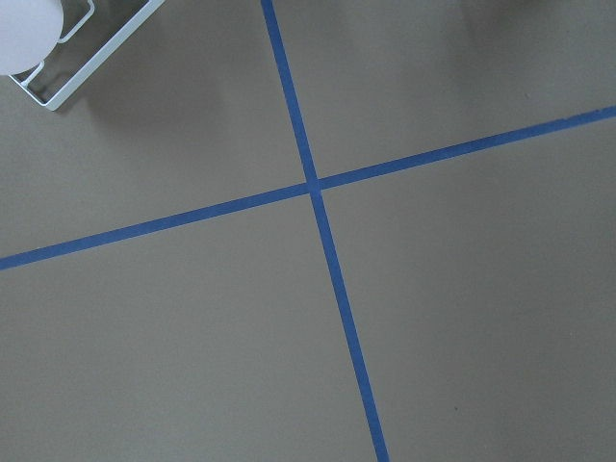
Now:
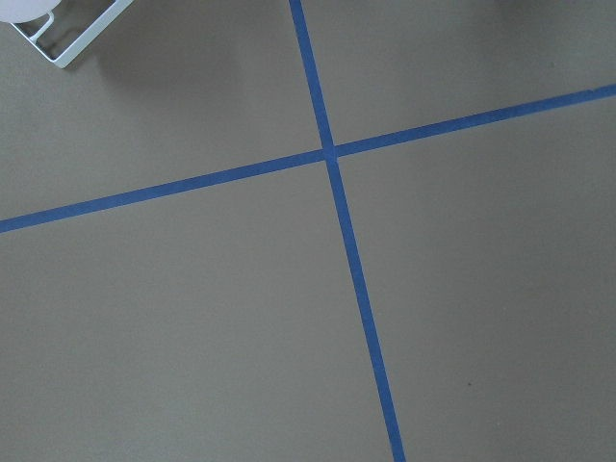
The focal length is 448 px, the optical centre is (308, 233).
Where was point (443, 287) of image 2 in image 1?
[427, 313]
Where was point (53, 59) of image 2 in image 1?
[44, 102]
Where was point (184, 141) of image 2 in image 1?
[172, 178]
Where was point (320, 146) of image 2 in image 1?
[304, 180]
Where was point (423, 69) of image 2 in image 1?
[402, 103]
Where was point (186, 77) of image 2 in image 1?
[173, 116]
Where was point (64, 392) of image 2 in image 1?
[58, 426]
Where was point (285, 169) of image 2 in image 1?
[271, 203]
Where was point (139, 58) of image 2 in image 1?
[127, 99]
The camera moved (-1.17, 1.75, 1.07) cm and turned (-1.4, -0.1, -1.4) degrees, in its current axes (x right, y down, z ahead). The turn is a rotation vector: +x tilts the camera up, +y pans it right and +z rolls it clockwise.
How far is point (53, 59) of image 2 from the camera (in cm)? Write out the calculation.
Match in image 1: (44, 102)
Lens distortion: small
Corrected for the turn = (44, 102) rotated by (1.4, 0.1, 1.4) degrees = (46, 84)
Shift in y = 84 - 59 = 25 px
Pixels from centre = 84 - 233 = -149 px
Depth = (focal length × move down - pixels from centre × move ahead) / shift = (448 × 1.75 - (-149) × 1.07) / 25 = (784 - (-159.43)) / 25 = 943.43 / 25 = 37.7 cm
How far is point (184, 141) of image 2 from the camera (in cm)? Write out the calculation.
Match in image 1: (172, 178)
Lens distortion: small
Corrected for the turn = (172, 178) rotated by (1.4, 0.1, 1.4) degrees = (174, 164)
Shift in y = 164 - 141 = 23 px
Pixels from centre = 164 - 233 = -69 px
Depth = (focal length × move down - pixels from centre × move ahead) / shift = (448 × 1.75 - (-69) × 1.07) / 23 = (784 - (-73.83)) / 23 = 857.83 / 23 = 37.3 cm
